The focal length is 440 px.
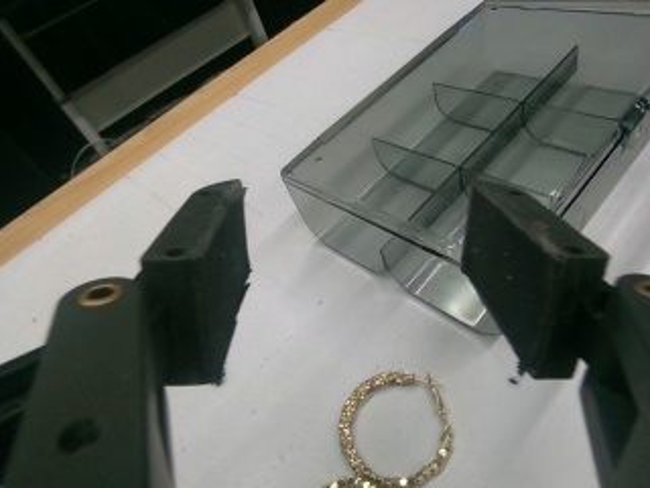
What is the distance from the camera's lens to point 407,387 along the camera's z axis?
17.7 centimetres

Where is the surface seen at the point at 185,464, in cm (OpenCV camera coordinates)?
(-5.8, 9.2, 18.3)

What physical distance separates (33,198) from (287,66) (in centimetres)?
145.0

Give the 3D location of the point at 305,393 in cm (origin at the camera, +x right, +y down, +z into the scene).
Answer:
(-0.8, 6.4, 18.8)

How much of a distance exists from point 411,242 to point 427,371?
0.054 metres

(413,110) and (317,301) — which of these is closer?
(317,301)

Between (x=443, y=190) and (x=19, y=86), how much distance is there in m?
1.583

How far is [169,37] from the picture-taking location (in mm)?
1588

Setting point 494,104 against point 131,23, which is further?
point 131,23

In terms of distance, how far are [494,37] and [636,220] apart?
159mm

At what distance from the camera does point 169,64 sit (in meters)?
1.616

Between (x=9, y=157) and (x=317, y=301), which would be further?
(x=9, y=157)

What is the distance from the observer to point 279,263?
245 mm

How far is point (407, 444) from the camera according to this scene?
16.3cm

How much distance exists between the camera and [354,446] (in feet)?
0.550

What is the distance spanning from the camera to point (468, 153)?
0.858ft

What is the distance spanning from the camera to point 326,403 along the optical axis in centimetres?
18.3

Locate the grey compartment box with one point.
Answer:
(512,112)
